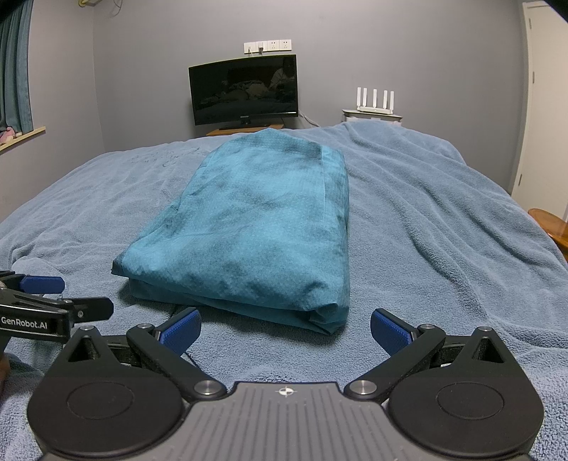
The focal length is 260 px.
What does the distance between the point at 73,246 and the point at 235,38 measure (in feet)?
6.493

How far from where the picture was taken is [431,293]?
0.924 ft

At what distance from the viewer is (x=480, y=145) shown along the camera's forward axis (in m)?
1.787

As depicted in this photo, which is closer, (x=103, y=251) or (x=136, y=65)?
(x=103, y=251)

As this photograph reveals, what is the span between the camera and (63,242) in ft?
1.236

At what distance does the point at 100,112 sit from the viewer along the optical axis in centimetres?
178.9

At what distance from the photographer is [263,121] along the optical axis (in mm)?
1759

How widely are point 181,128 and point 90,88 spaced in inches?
43.69

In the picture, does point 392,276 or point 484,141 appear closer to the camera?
point 392,276

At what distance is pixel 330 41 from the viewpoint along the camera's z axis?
5.009ft

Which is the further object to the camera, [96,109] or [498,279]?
[96,109]

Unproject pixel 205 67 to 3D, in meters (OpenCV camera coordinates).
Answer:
(-0.559, -1.279, 1.529)

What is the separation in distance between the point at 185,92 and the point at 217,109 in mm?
402

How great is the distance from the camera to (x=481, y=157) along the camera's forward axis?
1.838m

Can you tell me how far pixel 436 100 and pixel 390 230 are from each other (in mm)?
2047

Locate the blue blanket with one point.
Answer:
[444, 220]

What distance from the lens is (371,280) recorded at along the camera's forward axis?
30.4 centimetres

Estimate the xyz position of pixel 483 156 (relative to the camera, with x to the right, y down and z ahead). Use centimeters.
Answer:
(187.5, -82.7, 183.1)
